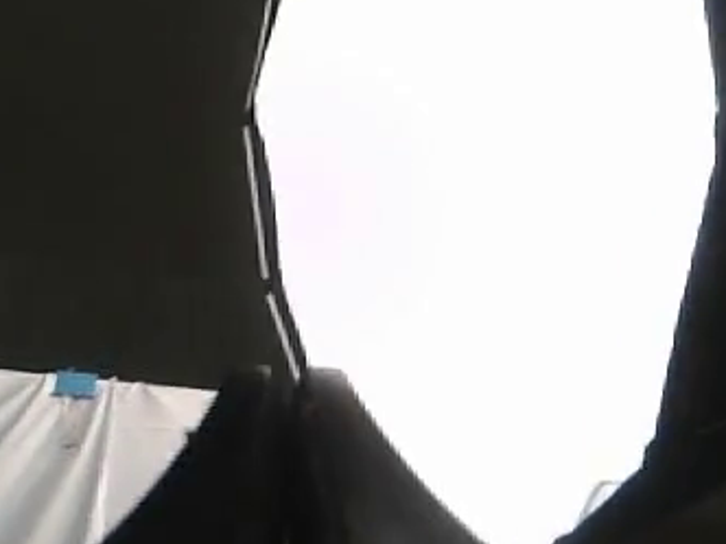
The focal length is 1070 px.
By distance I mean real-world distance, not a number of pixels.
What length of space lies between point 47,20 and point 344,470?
425.8cm

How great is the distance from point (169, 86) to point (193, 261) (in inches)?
31.57

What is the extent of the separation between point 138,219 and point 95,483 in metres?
3.228

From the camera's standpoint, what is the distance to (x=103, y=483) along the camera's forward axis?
4.496 ft

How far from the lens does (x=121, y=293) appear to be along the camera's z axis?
448.0 cm

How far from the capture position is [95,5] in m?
4.040

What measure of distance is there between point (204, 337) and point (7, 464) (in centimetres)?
313.1

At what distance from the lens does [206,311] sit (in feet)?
14.945

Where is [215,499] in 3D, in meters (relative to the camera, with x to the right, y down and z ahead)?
(-0.012, 0.018, 0.088)

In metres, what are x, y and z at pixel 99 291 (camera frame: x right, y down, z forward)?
(-1.103, 0.085, 4.455)

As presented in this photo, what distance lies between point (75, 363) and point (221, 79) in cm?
127.3

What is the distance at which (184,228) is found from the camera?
454.1cm

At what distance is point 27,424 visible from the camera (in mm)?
1394

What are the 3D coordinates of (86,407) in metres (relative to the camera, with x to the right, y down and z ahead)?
(-0.372, 0.183, 1.440)

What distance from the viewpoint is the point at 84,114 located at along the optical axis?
13.954ft

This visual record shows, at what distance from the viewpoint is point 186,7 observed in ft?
13.397

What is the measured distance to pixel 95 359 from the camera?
4259 millimetres
